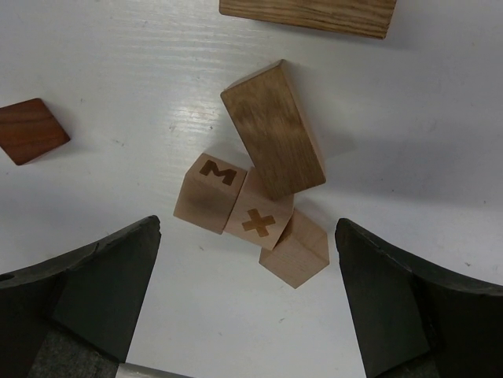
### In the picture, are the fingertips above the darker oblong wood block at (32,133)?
no

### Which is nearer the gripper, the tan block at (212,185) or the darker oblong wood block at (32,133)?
tan block

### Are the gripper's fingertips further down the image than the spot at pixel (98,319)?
no

